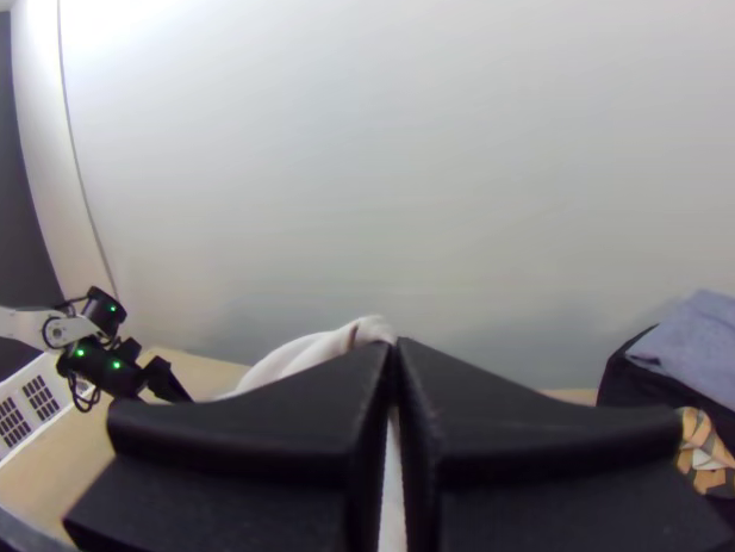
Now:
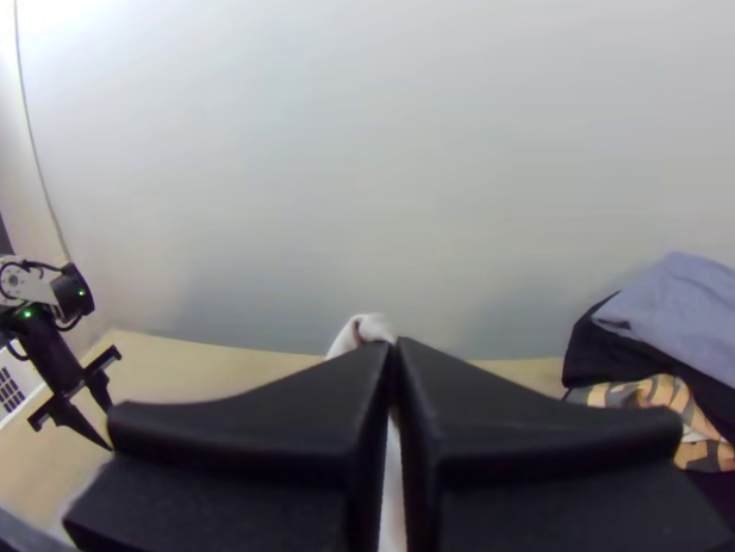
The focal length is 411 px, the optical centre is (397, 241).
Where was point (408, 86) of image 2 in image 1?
[454, 127]
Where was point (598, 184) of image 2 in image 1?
[633, 223]
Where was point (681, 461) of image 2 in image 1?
[701, 487]
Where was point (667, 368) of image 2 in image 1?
[692, 402]
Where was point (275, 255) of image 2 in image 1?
[319, 284]
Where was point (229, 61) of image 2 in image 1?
[279, 94]
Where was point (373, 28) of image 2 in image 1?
[421, 68]
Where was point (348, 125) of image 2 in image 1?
[396, 162]
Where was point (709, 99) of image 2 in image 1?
out of view
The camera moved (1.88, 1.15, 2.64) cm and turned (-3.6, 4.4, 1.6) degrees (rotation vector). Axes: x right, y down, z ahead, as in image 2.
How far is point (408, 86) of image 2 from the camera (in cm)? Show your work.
Match in image 1: (454, 127)
Lens distortion: too large to triangulate
Depth ≈ 53.8 cm
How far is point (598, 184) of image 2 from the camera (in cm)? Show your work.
Match in image 1: (633, 223)
Lens distortion: too large to triangulate
Depth ≈ 52.4 cm
